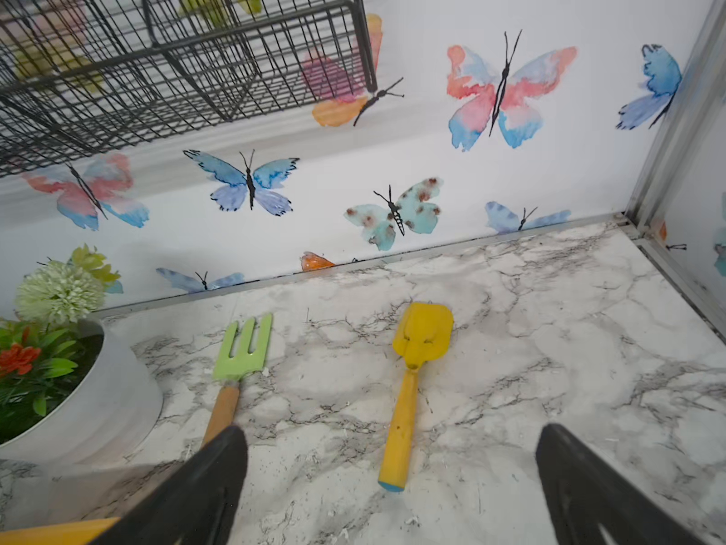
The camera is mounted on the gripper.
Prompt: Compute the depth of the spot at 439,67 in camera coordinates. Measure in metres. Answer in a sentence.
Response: The camera is separated from the spot at 439,67 by 0.339 m.

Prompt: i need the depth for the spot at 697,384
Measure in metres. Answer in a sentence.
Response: From the viewpoint of this photo, the spot at 697,384 is 0.275 m away.

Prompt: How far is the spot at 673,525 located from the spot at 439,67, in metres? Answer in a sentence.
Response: Going straight from the spot at 673,525 to the spot at 439,67 covers 0.387 m.

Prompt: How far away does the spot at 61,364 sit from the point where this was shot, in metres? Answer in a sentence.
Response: In this image, the depth of the spot at 61,364 is roughly 0.288 m.

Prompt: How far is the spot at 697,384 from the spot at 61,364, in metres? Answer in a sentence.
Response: The distance from the spot at 697,384 to the spot at 61,364 is 0.591 m.

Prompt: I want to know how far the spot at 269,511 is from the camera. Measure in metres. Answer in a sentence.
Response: The spot at 269,511 lies at roughly 0.300 m from the camera.

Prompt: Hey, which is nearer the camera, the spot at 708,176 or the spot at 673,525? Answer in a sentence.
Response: Between the spot at 708,176 and the spot at 673,525, the one more in the foreground is the spot at 673,525.

